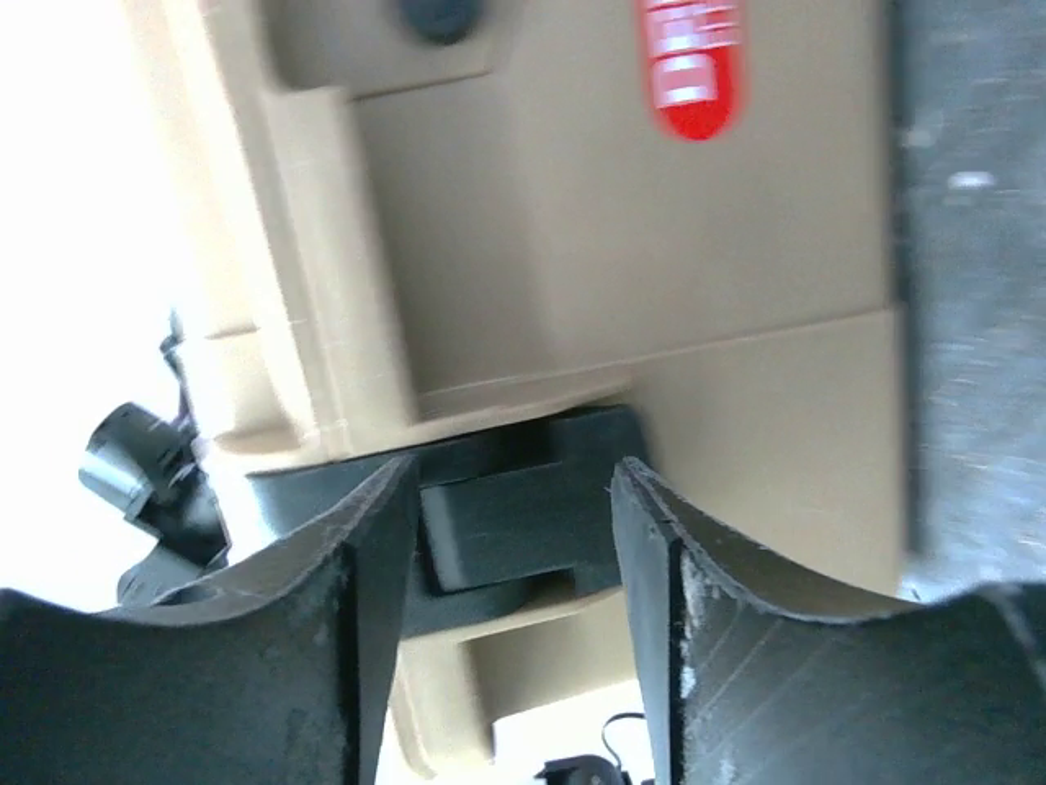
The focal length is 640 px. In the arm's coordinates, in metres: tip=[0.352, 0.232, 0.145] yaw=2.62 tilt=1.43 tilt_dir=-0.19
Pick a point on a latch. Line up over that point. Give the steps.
Latch: at (523, 511)
Going straight down, the gripper lands at: (1036, 388)
Offset right in the picture: about 0.006 m (measured parallel to the ground, though from here the point appears left of the landing spot)
Offset up in the picture: about -0.023 m
Picture right, in the arm's axes = (cos(yaw), sin(yaw)) = (cos(2.62), sin(2.62)) = (-0.867, 0.498)
Picture up, in the arm's axes = (-sin(yaw), cos(yaw)) = (-0.498, -0.867)
Move = offset right * picture right + offset up * picture up = 0.006 * (-0.867, 0.498) + (-0.023) * (-0.498, -0.867) = (0.006, 0.023) m
Target = tip + move = (0.352, 0.232) + (0.006, 0.023) = (0.358, 0.255) m
Length of the move = sqrt(0.006^2 + 0.023^2) = 0.024 m
Lined up already (within 0.02 m)? 0.024 >= 0.02, so no
